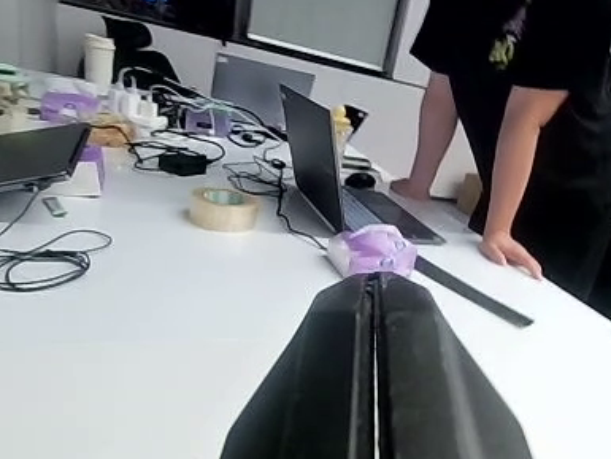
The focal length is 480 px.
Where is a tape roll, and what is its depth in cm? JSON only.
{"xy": [218, 208], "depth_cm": 77.6}
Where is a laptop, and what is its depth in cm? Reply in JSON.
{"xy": [313, 164], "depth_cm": 93.9}
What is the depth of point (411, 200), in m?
1.257
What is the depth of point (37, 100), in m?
1.032
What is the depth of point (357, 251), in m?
0.724
